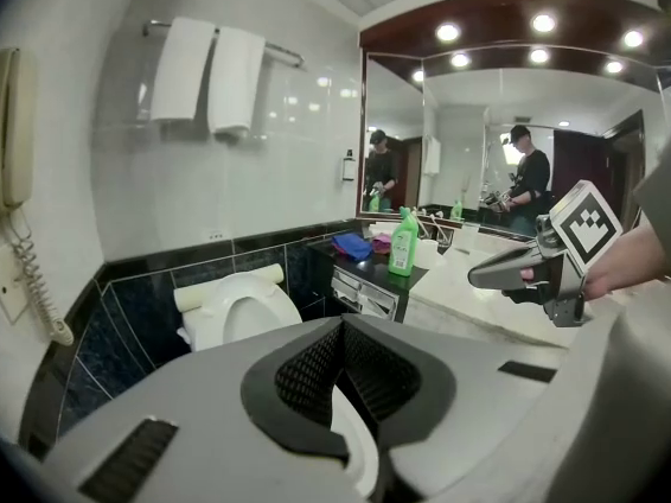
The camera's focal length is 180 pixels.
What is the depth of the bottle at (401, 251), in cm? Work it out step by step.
Physical span ≈ 23.1 cm
Opposite edges: (398, 275), (409, 210)
Apparent span = √((409 − 398)² + (275 − 210)²) = 66 px
Distance = focal length × physical span / apparent span = 180 × 23.1 / 66 = 63.0 cm
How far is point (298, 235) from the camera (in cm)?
83.2
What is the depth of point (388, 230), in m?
1.003
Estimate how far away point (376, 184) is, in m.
1.103
